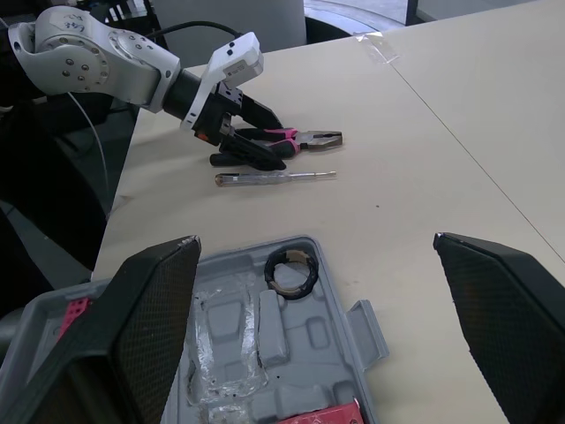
Can the camera see the black tape roll right now? Write 1 for yes and 0 for no.

1

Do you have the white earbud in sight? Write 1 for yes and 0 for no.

0

